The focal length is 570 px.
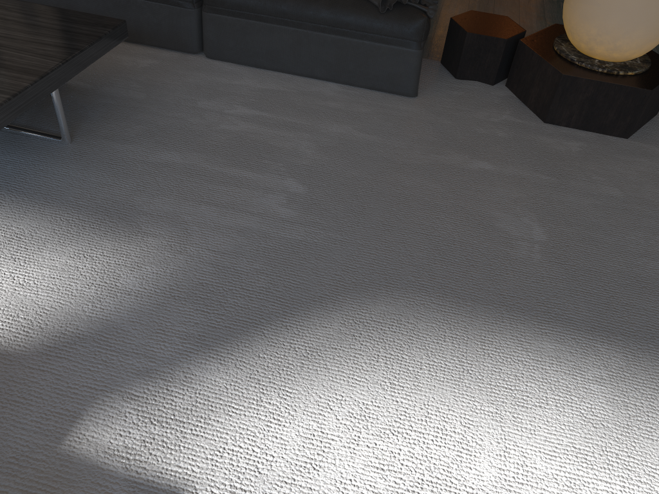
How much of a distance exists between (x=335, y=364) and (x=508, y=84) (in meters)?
1.88

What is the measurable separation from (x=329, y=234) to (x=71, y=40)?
3.83 feet

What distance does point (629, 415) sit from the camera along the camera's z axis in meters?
1.42

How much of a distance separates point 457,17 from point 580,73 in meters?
0.69

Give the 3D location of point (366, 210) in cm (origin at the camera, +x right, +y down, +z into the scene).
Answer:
(13, -12, 195)

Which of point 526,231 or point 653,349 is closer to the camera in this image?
point 653,349

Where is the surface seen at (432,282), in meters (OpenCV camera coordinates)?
(0.31, 0.11, 1.72)

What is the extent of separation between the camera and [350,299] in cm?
164

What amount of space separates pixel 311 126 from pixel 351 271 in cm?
84

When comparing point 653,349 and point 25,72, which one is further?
point 25,72

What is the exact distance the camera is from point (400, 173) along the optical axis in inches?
84.2

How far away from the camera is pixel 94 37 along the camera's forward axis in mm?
2067

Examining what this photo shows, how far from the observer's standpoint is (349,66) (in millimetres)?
2574

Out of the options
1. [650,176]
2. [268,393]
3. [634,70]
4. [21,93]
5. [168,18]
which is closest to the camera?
[268,393]

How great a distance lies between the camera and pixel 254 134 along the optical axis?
225 centimetres

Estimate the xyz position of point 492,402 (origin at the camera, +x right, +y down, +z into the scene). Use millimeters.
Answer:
(406, 387, 1419)

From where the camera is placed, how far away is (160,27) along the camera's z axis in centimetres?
269

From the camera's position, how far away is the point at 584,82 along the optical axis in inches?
93.6

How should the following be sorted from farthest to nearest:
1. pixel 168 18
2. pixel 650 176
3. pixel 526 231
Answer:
pixel 168 18 > pixel 650 176 > pixel 526 231

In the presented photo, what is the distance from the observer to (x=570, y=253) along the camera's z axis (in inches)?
73.6

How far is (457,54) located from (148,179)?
1.62 metres

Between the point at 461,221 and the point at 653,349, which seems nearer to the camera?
the point at 653,349

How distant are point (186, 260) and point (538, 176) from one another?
136 cm
